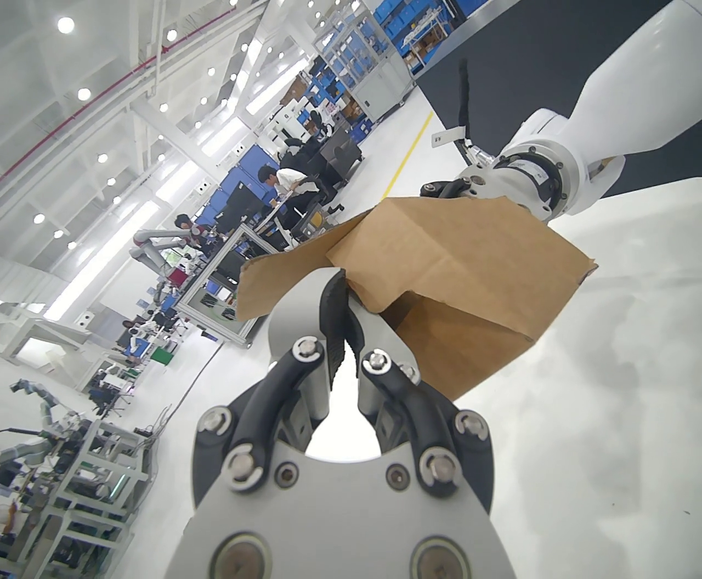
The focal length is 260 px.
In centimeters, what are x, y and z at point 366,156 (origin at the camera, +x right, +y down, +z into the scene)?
(40.2, -224.2, 429.2)

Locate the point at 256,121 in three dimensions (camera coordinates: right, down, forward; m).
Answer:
(-2.423, -4.835, 7.243)

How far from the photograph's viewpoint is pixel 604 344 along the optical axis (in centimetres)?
28.0

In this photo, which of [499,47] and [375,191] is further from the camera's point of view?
[375,191]

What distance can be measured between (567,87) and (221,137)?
334.83 inches

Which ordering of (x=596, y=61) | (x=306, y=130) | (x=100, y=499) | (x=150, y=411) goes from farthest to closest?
(x=150, y=411)
(x=306, y=130)
(x=100, y=499)
(x=596, y=61)

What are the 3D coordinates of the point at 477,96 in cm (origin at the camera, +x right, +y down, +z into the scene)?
(42.1, -60.5, 77.4)

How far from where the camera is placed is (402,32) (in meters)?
4.662

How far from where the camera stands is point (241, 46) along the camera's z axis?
675.2cm

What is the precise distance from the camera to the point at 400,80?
454.6cm

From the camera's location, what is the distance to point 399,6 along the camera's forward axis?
14.635 ft

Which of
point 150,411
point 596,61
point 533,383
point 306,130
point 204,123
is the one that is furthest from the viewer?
point 204,123

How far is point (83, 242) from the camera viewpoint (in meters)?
6.543

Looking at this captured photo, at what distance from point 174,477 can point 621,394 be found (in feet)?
11.024

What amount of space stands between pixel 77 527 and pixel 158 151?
817.5cm

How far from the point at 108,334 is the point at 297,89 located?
813.2 cm

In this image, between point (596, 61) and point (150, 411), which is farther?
point (150, 411)

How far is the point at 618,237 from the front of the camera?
0.328 m

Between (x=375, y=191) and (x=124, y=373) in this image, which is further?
(x=124, y=373)

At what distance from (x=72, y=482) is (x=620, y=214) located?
4.541 metres

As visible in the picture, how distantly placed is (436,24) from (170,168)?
7235 millimetres

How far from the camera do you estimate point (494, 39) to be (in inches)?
25.40

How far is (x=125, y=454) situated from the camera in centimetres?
282.6
